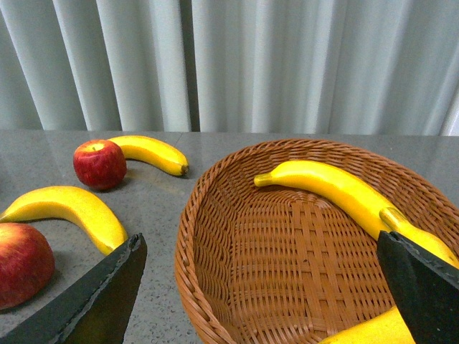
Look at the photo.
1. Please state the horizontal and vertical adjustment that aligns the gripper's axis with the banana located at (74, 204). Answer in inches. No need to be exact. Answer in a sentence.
It's 7 inches to the left and 5 inches down in the gripper's frame.
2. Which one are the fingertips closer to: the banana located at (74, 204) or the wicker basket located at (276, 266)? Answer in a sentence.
Among the banana located at (74, 204) and the wicker basket, the end effector's fingertips are closer to the wicker basket.
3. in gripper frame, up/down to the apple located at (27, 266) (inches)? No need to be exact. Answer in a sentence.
On the wrist cam picture, the apple located at (27, 266) is away from where the fingers aim, vertically, by 5 inches down.
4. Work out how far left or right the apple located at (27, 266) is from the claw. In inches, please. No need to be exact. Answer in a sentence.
Relative to the jaws, the side-to-side position of the apple located at (27, 266) is 7 inches to the left.
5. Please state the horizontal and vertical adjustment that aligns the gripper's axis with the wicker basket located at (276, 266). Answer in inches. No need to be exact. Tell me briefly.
Move 1 inch to the right and 6 inches down.
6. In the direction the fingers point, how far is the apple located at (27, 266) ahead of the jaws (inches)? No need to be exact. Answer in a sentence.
Measured along the approach axis, the fingertips are short of the apple located at (27, 266) by 4 inches.
